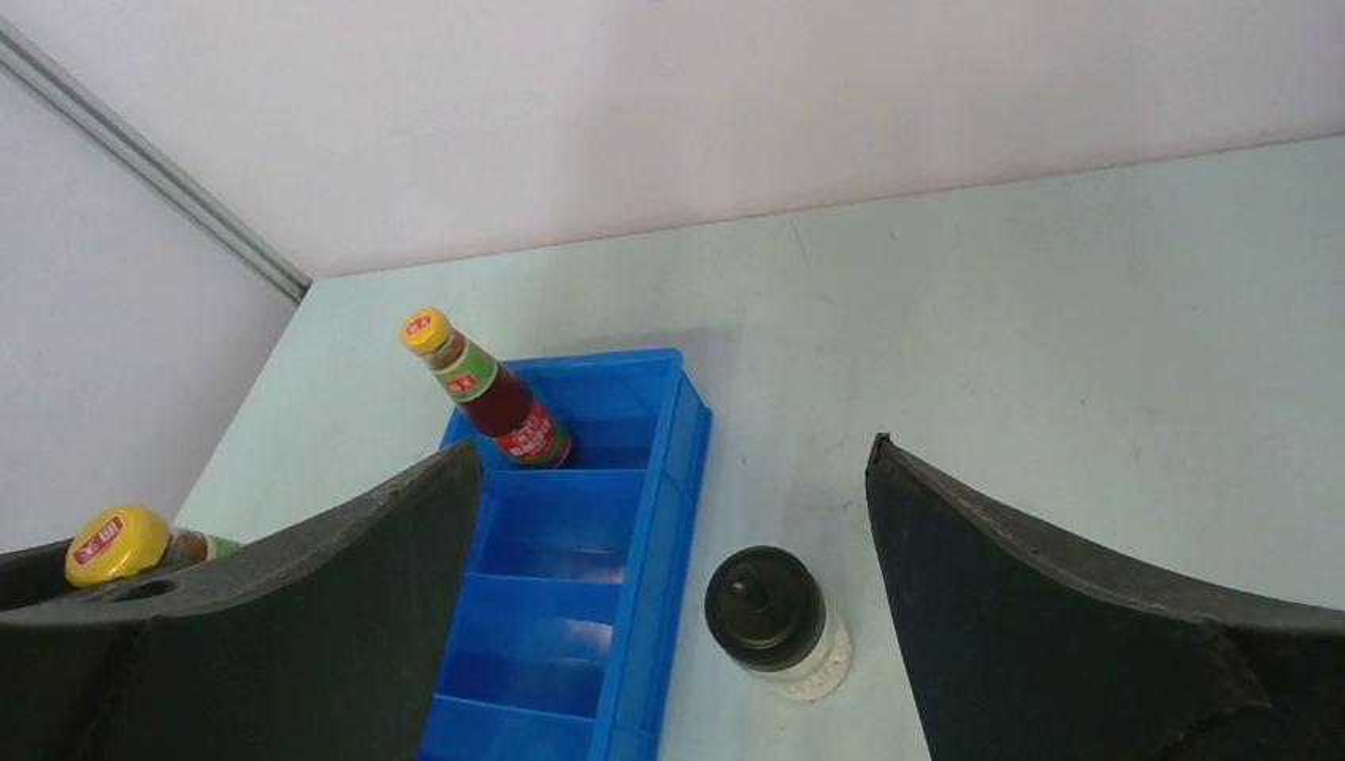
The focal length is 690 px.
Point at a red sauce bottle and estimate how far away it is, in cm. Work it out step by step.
Pixel: (506, 413)
Opposite edges: (465, 415), (506, 367)
Size in the image = sqrt((506 - 465)^2 + (415 - 367)^2) = 63 px
Actual size: about 4.6 cm
Depth = focal length * actual size / size in the image = 690 * 4.6 / 63 = 50.4 cm
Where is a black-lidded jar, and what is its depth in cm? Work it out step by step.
Pixel: (777, 630)
Opposite edges: (734, 658), (820, 594)
Size in the image = sqrt((820 - 734)^2 + (658 - 594)^2) = 107 px
Actual size: about 5.6 cm
Depth = focal length * actual size / size in the image = 690 * 5.6 / 107 = 36.1 cm
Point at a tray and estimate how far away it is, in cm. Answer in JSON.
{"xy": [562, 638], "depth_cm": 50.3}
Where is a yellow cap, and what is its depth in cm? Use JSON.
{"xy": [119, 546], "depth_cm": 24.9}
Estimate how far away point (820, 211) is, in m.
0.658
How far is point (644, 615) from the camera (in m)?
0.434
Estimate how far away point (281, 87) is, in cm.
67.2
